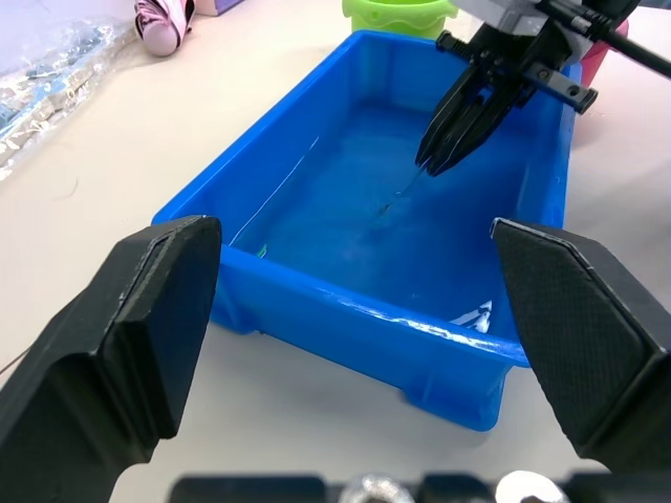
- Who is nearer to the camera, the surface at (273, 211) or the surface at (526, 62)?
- the surface at (526, 62)
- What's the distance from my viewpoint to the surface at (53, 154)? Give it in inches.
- 15.3 inches
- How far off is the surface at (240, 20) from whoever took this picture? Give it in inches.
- 22.5 inches
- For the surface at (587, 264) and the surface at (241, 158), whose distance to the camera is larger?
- the surface at (241, 158)
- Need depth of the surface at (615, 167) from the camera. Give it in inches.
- 13.0 inches
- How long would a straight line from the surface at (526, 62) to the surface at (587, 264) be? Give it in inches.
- 7.9 inches
